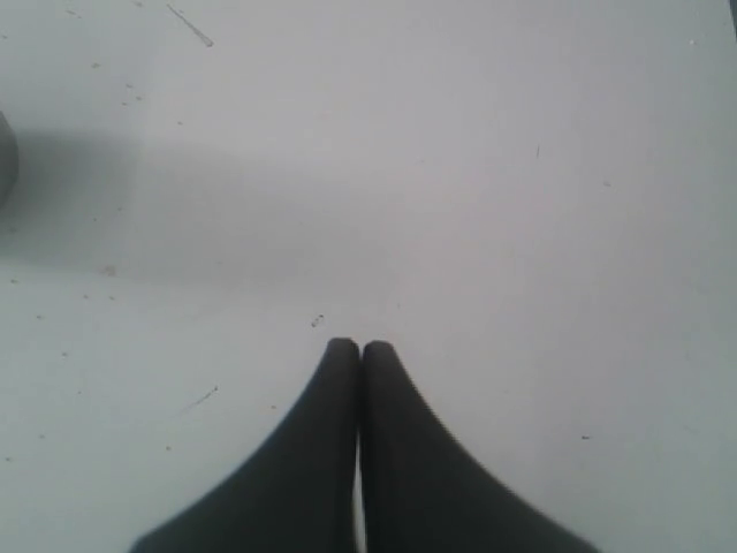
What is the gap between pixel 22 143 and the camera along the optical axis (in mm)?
316

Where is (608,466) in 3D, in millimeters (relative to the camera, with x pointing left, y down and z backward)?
(-123, 108, -291)

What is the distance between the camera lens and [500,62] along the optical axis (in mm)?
377

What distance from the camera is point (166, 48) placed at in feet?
1.143

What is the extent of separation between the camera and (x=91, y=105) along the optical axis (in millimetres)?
328

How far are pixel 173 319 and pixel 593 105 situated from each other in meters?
0.291

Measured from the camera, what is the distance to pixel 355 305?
0.306 meters

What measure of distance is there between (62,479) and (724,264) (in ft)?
1.223

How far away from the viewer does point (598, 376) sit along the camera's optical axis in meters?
0.308

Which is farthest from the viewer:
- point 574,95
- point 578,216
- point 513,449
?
point 574,95

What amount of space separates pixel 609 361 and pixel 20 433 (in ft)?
0.975

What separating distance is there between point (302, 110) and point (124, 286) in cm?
14.4

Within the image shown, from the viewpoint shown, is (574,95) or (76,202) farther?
(574,95)

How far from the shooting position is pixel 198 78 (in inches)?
13.55

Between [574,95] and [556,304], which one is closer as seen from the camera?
[556,304]

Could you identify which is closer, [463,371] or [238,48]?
[463,371]

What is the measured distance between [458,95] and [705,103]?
0.169 m

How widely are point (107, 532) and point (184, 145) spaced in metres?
0.200

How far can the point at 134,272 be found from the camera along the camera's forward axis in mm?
298

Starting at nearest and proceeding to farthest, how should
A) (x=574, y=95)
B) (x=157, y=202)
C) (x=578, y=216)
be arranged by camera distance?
(x=157, y=202) < (x=578, y=216) < (x=574, y=95)

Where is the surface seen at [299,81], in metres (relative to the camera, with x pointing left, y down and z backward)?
(0.042, -0.106, -0.353)

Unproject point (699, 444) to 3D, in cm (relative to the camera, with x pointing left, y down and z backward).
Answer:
(-17.4, 10.0, -30.0)

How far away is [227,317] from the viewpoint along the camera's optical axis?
0.296m
